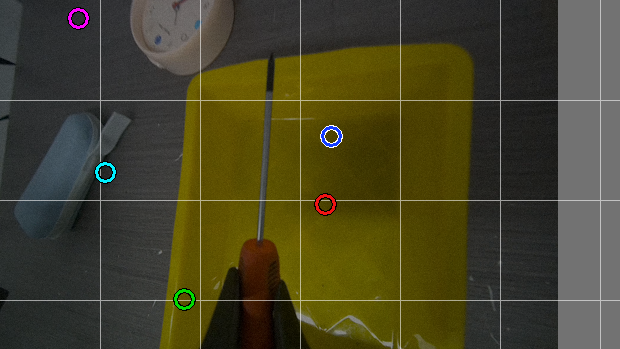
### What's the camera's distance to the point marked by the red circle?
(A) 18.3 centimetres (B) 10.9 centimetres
A

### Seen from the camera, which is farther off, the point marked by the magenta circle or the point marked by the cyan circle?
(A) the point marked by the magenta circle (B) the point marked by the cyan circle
A

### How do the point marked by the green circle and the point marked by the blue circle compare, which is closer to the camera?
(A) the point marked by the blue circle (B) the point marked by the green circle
B

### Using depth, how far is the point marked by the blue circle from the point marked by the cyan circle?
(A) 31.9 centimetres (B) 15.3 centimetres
A

